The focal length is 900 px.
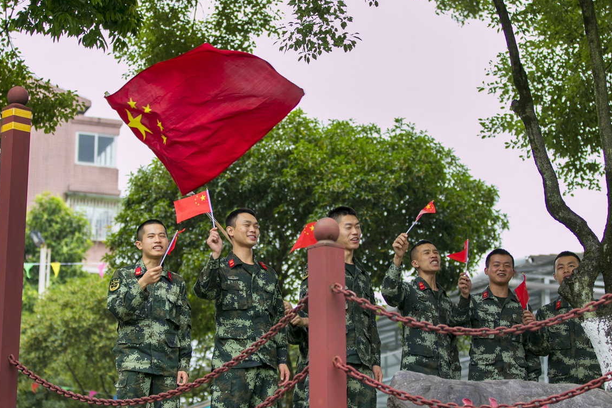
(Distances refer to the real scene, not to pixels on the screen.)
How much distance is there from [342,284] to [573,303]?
12.9 feet

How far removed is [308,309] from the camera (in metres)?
4.19

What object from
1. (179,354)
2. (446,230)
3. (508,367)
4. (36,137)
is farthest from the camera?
(36,137)

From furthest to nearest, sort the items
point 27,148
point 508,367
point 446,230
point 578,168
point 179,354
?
point 446,230
point 578,168
point 508,367
point 179,354
point 27,148

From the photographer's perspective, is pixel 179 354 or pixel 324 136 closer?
pixel 179 354

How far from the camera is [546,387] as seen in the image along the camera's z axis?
18.8 ft

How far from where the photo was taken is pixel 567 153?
10488 millimetres

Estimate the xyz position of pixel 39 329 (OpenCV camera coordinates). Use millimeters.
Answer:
(-6599, 3098, 22325)

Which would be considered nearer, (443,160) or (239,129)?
(239,129)

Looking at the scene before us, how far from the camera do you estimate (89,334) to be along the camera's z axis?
2225cm

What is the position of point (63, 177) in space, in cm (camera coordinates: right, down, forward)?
(-974, -107, 3638)

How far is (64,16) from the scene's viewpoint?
748 cm

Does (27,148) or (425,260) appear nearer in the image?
(27,148)

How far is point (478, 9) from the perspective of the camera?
1214cm

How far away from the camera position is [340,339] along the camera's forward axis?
13.5 ft

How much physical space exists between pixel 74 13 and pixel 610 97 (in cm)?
609

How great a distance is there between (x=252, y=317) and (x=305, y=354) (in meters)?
0.46

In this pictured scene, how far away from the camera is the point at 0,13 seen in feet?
26.6

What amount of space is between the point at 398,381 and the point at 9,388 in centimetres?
236

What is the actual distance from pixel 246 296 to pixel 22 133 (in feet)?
6.35

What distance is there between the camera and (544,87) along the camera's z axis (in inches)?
419

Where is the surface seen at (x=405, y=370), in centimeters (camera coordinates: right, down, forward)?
(72, 120, 645)

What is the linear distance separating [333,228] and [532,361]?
4.70 m
